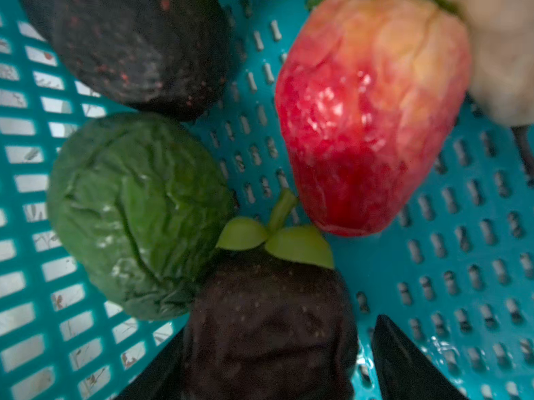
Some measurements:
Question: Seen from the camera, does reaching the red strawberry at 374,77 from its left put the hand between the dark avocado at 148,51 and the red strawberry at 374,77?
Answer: yes

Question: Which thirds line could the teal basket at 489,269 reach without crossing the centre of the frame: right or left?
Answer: right

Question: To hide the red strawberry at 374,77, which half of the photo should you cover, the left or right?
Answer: right

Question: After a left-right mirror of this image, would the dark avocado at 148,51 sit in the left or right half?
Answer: right

